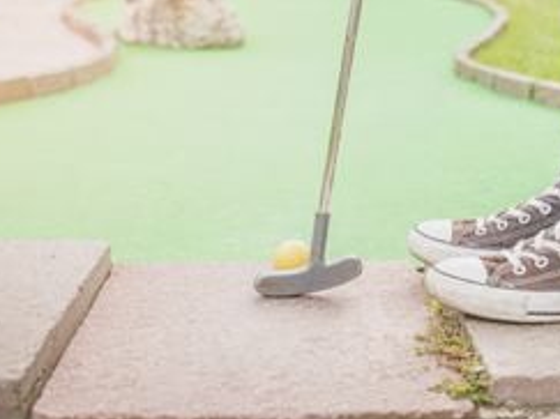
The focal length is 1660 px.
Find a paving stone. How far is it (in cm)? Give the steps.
Position in the image: (243, 355)
Edges: (54, 374), (432, 360)
Size in the image = sqrt((432 - 54)^2 + (374 - 360)^2) = 378 px
Physical size ≈ 36.9 cm
Depth = focal length * physical size / size in the image = 1660 * 36.9 / 378 = 162.0 cm
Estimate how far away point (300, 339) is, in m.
1.663
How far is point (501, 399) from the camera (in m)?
1.573
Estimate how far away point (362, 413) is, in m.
1.530
